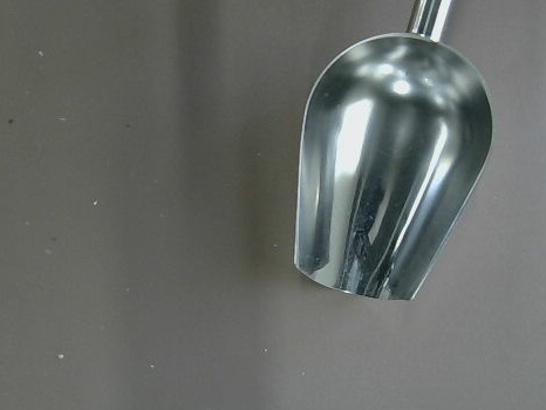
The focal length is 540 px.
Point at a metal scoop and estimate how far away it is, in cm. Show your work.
Pixel: (386, 170)
Endpoints: (305, 110), (491, 121)
Size in the image = √((491 − 305)² + (121 − 110)²) = 186 px
Actual size ≈ 9.6 cm
Distance = focal length × actual size / size in the image = 540 × 9.6 / 186 = 27.9 cm
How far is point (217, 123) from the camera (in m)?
0.32
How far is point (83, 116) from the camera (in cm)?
32.0
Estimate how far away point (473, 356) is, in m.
0.33
